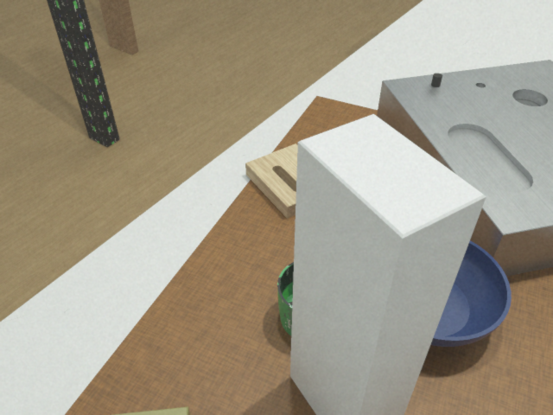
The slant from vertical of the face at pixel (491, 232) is 0°.
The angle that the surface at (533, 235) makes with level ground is 90°.
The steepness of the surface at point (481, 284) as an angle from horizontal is 51°.
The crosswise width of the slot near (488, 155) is 4 cm.
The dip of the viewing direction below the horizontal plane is 43°.
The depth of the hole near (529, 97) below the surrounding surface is 1 cm.
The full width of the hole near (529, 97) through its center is 3 cm.
